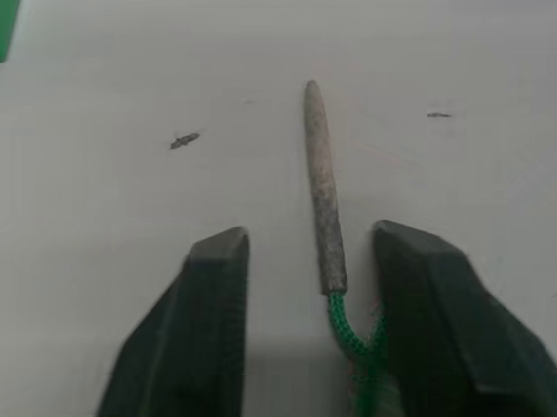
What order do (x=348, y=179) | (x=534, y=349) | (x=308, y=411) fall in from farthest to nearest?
1. (x=348, y=179)
2. (x=308, y=411)
3. (x=534, y=349)

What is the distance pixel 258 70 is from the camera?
0.125 m

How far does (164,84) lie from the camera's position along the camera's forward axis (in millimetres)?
123

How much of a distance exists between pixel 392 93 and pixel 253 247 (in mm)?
53

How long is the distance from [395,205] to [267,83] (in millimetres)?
45

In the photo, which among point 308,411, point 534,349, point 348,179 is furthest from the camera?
point 348,179

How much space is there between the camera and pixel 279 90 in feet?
0.400

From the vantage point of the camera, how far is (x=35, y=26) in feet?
0.440

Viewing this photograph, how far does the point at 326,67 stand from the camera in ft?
0.411

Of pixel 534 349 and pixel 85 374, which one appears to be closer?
pixel 534 349

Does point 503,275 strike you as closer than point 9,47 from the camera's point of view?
Yes

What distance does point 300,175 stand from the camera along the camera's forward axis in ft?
0.364

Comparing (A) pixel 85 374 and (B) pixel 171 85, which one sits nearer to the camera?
(A) pixel 85 374

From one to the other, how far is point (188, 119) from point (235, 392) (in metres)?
0.069

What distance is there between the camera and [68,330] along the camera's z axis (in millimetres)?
95

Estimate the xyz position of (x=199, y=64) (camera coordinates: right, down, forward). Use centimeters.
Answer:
(-2.1, -3.8, 12.6)

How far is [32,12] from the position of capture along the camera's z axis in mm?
136

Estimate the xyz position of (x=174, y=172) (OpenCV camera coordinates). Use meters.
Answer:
(-0.024, -0.008, 0.112)

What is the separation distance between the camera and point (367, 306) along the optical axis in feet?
0.318

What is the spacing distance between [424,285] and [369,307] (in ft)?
0.083

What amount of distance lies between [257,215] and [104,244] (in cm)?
3.3

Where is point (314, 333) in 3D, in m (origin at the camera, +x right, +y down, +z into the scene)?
(0.007, 0.024, 0.095)
